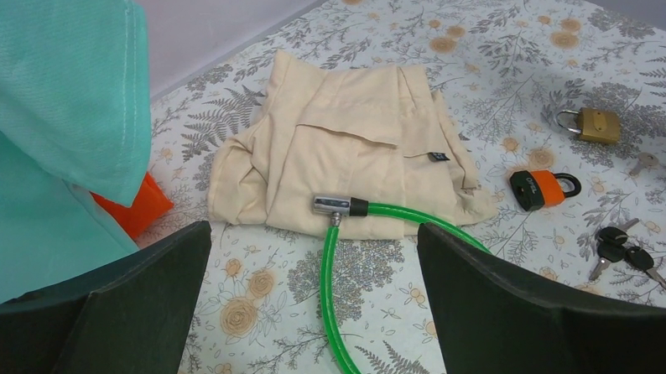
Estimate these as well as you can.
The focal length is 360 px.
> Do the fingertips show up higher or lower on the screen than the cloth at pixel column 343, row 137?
In the picture, the fingertips appear lower than the cloth at pixel column 343, row 137.
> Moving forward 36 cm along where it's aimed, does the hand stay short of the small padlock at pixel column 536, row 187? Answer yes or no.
no
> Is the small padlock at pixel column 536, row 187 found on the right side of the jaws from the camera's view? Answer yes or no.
yes
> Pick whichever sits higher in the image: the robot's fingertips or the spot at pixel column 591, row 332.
In the image, the robot's fingertips appear higher than the spot at pixel column 591, row 332.
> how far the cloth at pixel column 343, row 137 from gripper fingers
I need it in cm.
Approximately 27 cm.
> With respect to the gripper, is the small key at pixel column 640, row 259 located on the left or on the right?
Pretty sure it's right.
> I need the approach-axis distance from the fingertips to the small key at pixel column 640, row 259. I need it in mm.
Something like 92 mm.
